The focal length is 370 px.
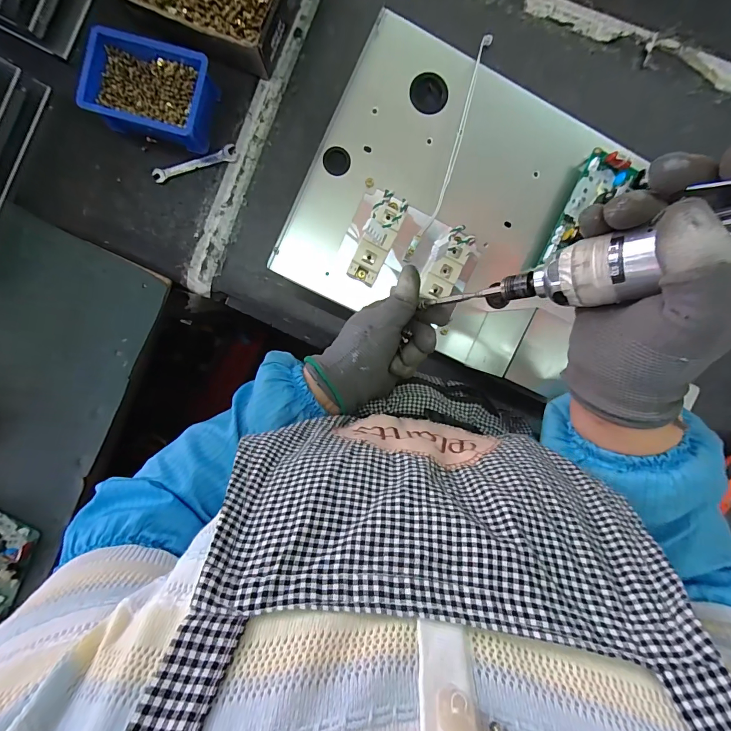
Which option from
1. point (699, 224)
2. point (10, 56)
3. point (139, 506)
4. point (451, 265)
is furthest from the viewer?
point (10, 56)

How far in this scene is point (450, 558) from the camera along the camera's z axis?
0.171m

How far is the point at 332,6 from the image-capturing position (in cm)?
50.2

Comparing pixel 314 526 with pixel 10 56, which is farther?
pixel 10 56

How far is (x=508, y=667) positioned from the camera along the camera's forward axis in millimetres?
149

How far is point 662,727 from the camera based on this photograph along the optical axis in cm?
13.8

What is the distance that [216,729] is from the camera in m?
0.122

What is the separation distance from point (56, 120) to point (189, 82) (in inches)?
8.75

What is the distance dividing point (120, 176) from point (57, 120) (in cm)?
12.6

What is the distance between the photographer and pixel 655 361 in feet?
0.653

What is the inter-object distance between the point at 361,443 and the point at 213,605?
0.115 m

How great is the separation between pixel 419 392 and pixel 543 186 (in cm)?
28.8

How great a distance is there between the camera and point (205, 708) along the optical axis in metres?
0.126

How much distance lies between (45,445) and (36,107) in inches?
18.75

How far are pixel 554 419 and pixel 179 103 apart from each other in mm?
582

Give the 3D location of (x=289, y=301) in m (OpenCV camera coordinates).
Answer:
(-0.104, -0.087, 0.506)

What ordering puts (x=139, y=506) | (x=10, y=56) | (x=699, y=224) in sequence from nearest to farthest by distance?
(x=699, y=224), (x=139, y=506), (x=10, y=56)

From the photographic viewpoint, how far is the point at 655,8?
48.1 cm

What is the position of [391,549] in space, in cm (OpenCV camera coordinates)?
(1.2, 8.5, 17.1)

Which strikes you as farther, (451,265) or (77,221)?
(77,221)

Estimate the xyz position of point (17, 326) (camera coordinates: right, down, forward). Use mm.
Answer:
(-500, -56, 532)

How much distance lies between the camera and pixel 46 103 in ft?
1.685

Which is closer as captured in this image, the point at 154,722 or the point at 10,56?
the point at 154,722
